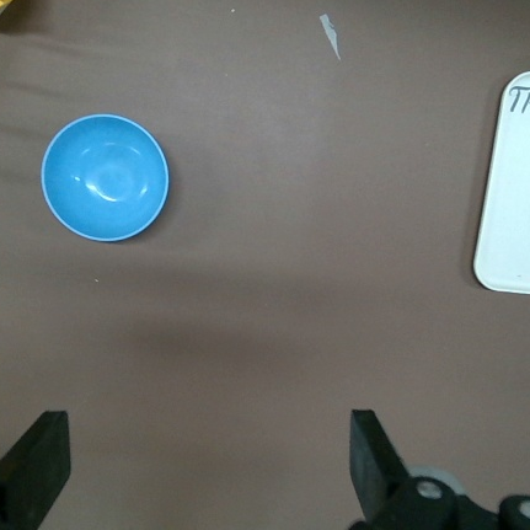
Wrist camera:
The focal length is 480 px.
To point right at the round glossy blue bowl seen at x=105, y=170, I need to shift 15 centimeters left and 11 centimeters up.
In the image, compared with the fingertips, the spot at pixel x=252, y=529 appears lower.
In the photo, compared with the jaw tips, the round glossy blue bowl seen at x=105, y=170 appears higher.
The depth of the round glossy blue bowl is 54 centimeters.
